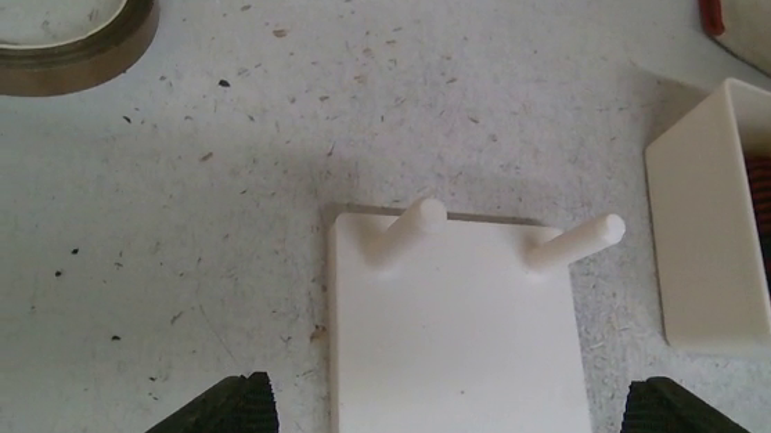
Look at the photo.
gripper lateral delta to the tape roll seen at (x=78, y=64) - 15 cm left
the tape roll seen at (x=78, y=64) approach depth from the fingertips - 14 cm
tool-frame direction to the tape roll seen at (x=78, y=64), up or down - up
